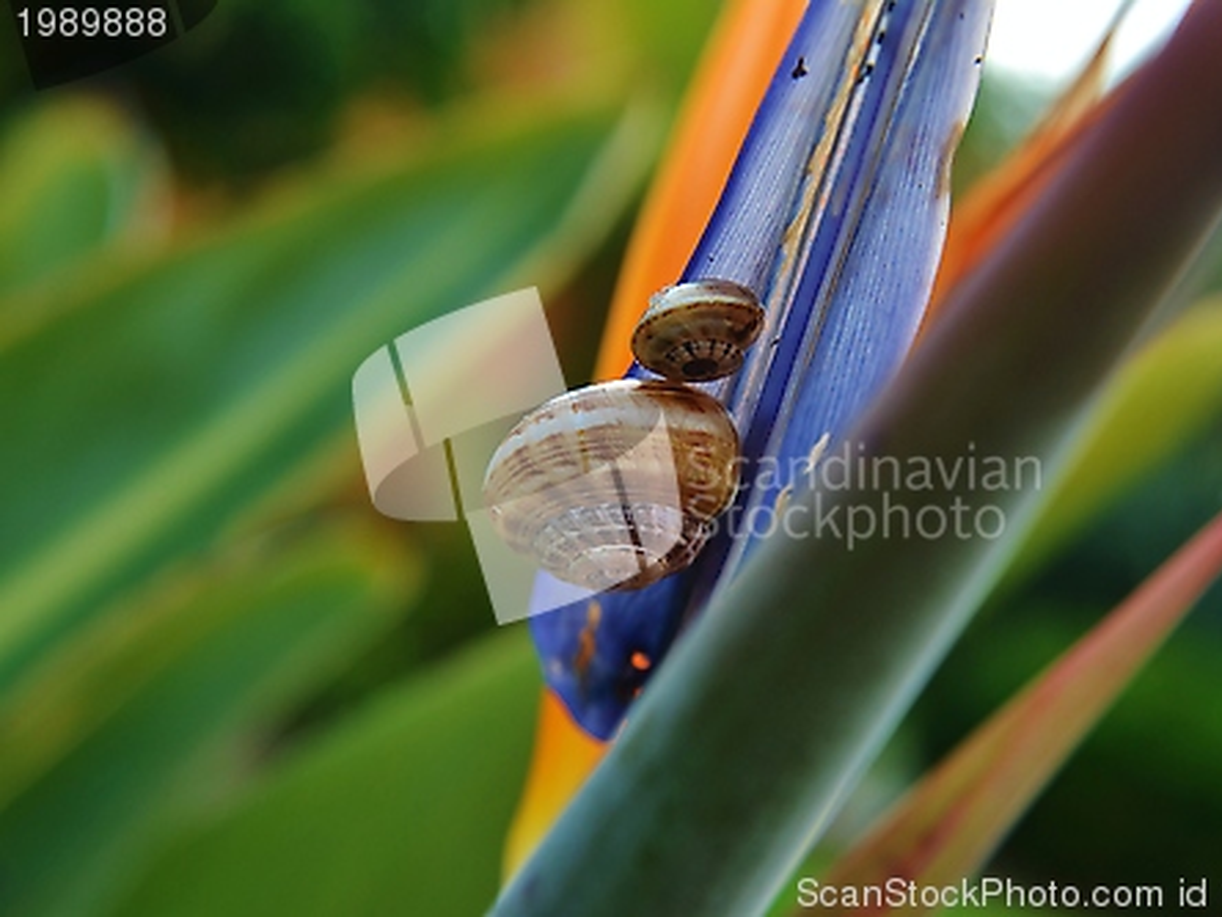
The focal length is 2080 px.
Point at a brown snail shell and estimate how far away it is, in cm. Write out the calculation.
Pixel: (615, 483)
Opposite edges: (494, 519), (738, 444)
Size in the image = sqrt((738 - 494)^2 + (519 - 444)^2) = 255 px
Real size: about 1.6 cm
Depth = focal length * real size / size in the image = 2080 * 1.6 / 255 = 13.1 cm
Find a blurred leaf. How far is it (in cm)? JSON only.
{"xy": [1055, 711], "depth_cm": 16.3}
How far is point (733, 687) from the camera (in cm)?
12.4
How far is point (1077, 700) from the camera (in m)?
0.162
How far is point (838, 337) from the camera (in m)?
0.132
